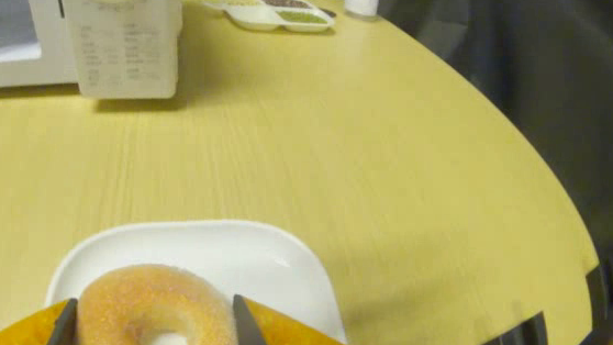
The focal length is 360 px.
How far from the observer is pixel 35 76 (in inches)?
9.15

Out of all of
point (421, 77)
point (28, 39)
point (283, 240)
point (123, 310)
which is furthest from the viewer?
point (421, 77)

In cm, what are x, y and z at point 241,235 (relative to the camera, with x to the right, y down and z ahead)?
(-3.6, 4.1, 19.5)

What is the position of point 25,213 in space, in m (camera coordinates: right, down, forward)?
(-0.172, 0.033, 0.167)

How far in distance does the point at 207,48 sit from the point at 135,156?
21.5 cm

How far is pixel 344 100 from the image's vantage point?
1.138 feet

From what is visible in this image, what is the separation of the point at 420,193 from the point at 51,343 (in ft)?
0.85

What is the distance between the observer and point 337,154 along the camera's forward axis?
28.2 centimetres

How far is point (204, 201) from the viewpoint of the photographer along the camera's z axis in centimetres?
21.6

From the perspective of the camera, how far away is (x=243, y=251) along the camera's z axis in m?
0.19

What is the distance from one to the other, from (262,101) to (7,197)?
232 millimetres

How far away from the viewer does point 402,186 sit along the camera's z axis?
0.27 m

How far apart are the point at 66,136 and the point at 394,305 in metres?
0.27

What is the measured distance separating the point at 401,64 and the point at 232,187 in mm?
346

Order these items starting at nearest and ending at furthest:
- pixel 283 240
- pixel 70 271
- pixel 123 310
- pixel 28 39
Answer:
1. pixel 123 310
2. pixel 70 271
3. pixel 283 240
4. pixel 28 39

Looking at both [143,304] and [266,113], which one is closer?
[143,304]

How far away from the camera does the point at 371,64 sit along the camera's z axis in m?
0.43

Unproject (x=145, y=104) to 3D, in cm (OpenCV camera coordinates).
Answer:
(-13.6, -6.8, 27.5)

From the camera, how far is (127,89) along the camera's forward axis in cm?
24.6

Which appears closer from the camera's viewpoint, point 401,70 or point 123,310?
point 123,310

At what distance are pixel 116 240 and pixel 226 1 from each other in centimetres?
46.5

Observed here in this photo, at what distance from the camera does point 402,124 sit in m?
0.34
